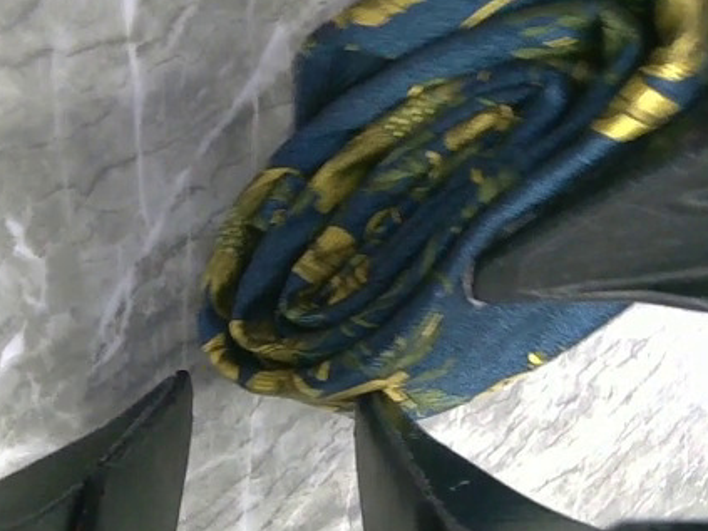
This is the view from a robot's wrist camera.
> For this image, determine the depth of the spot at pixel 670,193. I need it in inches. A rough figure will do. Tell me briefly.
The depth of the spot at pixel 670,193 is 4 in.
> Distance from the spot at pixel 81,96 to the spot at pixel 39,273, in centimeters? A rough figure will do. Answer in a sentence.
The distance separating the spot at pixel 39,273 and the spot at pixel 81,96 is roughly 4 cm.
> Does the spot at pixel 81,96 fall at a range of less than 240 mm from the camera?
Yes
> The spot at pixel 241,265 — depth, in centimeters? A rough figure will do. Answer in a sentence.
Measured from the camera, the spot at pixel 241,265 is 14 cm away.
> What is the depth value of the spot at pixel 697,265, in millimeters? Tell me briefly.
The depth of the spot at pixel 697,265 is 115 mm.
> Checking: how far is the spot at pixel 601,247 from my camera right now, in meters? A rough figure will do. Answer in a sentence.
The z-distance from the camera to the spot at pixel 601,247 is 0.11 m.
